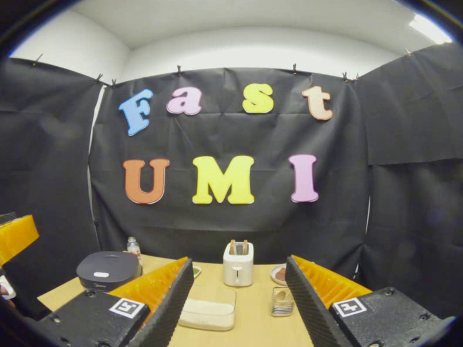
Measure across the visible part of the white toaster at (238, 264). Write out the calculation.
Real size ≈ 12.1 cm
Edge pixels: (223, 264), (253, 264)
Apparent size = 253 - 223 = 30 px
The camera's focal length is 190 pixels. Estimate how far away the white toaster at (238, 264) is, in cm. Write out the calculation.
Distance = focal length · real size / apparent size = 190 · 12.1 / 30 = 76.6 cm
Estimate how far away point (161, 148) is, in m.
1.115
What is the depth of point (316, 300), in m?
0.076
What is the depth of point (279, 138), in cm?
111.7
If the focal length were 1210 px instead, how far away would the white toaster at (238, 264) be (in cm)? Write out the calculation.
Distance = focal length · real size / apparent size = 1210 · 12.1 / 30 = 488.0 cm
